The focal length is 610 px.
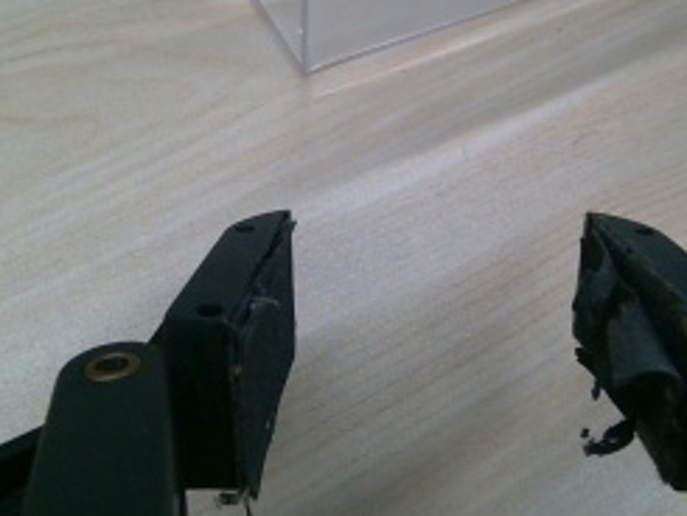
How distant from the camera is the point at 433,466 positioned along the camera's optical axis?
0.373ft

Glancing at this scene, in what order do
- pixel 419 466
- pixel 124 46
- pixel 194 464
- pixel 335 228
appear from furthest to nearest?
pixel 124 46 → pixel 335 228 → pixel 419 466 → pixel 194 464

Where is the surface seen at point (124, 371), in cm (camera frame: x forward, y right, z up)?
(6.3, -2.2, -1.1)

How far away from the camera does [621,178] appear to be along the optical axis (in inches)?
5.72

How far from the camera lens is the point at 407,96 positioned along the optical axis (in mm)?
153

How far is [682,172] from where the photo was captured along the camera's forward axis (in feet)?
0.483

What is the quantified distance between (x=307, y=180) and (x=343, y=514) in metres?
0.071

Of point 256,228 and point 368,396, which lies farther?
point 368,396

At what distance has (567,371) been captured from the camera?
122mm

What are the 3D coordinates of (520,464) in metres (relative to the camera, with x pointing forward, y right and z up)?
(0.114, 0.033, -0.039)

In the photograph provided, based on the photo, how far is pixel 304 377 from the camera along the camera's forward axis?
12.0 centimetres

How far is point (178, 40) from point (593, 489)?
14.0cm

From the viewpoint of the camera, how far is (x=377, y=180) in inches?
5.57

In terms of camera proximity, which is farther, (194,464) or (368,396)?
(368,396)

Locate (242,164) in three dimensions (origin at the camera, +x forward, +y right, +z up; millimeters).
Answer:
(142, -23, 22)

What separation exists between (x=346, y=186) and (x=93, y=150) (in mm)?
58

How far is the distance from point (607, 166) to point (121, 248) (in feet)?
0.376

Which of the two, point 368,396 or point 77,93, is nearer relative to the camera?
point 368,396

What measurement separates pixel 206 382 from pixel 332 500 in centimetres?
5.4

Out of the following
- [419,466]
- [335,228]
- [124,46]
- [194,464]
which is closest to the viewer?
[194,464]

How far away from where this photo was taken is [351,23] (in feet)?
0.475

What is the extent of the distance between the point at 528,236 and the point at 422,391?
0.044 metres

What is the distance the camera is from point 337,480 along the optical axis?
11.2 centimetres
